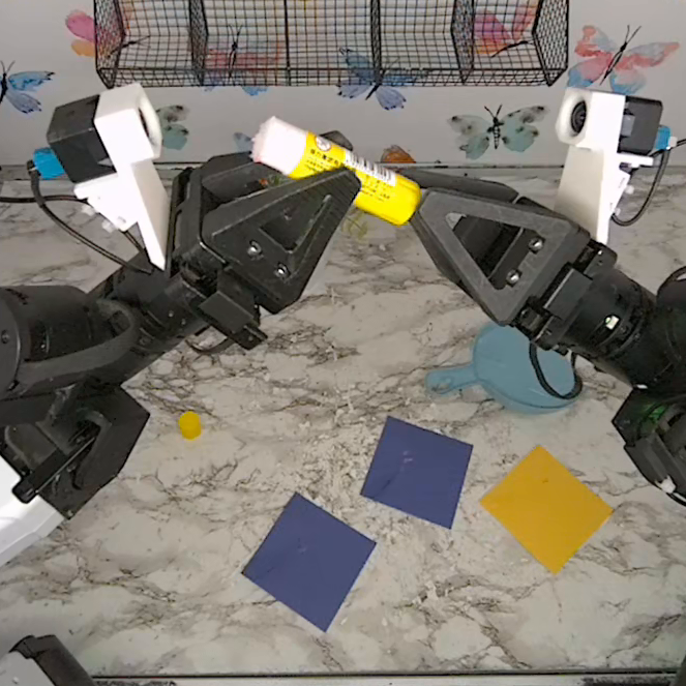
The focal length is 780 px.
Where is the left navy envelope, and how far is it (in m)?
(309, 558), 0.868 m
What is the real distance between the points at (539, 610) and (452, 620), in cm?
9.5
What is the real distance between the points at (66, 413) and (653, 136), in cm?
36.2
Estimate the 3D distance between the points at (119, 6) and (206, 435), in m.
0.556
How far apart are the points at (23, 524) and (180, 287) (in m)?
0.177
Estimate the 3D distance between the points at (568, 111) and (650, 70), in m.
0.789
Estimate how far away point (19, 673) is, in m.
0.636
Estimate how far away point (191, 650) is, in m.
0.809
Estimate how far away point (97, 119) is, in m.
0.365
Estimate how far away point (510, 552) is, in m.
0.869
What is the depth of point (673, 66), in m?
1.123
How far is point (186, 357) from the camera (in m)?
1.030
